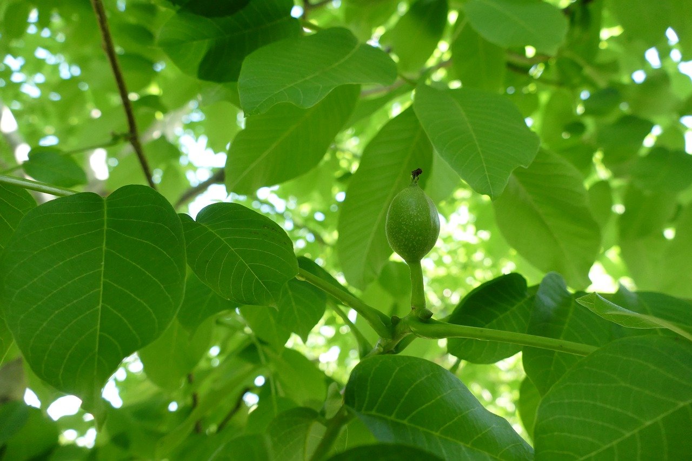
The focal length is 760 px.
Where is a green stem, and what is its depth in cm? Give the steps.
Location: (497, 336)
Opposite edges: (410, 325), (595, 349)
Span in the image = √((595 − 410)² + (349 − 325)²) = 187 px
Real span ≈ 7.2 cm
Distance from the camera = focal length × real span / span in the image = 760 × 7.2 / 187 = 29.3 cm
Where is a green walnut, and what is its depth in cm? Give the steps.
Location: (412, 222)
Opposite edges: (411, 262), (413, 171)
Span in the image = √((413 − 411)² + (262 − 171)²) = 91 px
Real span ≈ 3.7 cm
Distance from the camera = focal length × real span / span in the image = 760 × 3.7 / 91 = 30.9 cm
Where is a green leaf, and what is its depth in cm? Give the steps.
Location: (428, 411)
Opposite edges: (350, 377), (532, 456)
Span in the image = √((532 − 350)² + (456 − 377)²) = 198 px
Real span ≈ 7.3 cm
Distance from the camera = focal length × real span / span in the image = 760 × 7.3 / 198 = 28.0 cm
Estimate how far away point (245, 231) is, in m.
0.309
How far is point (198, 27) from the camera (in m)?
0.398
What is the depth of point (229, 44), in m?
0.410
